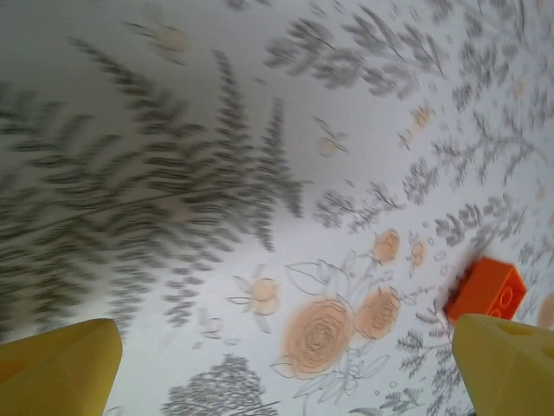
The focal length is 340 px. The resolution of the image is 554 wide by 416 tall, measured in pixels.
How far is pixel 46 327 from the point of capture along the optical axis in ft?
0.34

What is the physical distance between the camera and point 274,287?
145mm

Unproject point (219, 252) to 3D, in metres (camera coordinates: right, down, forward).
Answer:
(-0.023, 0.017, 0.130)

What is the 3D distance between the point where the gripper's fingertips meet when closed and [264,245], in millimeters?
50

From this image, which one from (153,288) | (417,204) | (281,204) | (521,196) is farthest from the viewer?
(521,196)

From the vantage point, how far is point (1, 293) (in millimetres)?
97

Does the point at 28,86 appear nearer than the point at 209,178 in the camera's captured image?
Yes

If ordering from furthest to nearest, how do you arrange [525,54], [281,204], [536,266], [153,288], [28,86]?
[536,266]
[525,54]
[281,204]
[153,288]
[28,86]

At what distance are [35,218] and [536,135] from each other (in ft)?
0.97

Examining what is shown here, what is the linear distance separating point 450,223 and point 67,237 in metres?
0.20

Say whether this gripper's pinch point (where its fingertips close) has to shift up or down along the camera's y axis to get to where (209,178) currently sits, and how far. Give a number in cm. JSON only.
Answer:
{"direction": "up", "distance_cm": 4.5}

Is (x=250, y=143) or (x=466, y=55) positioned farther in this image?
(x=466, y=55)

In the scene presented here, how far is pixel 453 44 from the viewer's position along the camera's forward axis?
179 mm

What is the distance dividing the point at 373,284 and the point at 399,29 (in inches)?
4.97

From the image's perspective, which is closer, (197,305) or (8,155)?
(8,155)

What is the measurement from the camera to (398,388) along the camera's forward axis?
203 millimetres

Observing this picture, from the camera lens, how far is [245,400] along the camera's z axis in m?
0.15

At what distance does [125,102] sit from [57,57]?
21 millimetres

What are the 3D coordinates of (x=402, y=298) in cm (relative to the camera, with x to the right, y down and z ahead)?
(6.9, 5.1, 19.1)

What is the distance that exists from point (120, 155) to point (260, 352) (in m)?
0.10

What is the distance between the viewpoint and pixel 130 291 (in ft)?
0.38

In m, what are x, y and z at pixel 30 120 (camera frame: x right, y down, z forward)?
(-0.070, -0.025, 0.094)

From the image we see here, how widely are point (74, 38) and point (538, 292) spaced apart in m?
0.35

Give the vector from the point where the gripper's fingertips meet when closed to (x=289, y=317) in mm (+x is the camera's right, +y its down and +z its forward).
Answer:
(3, 15, 58)

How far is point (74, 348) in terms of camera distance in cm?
7.5

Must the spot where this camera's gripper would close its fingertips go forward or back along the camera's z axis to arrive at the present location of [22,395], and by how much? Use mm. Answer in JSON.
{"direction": "back", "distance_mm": 32}

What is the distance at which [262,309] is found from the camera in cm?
14.4
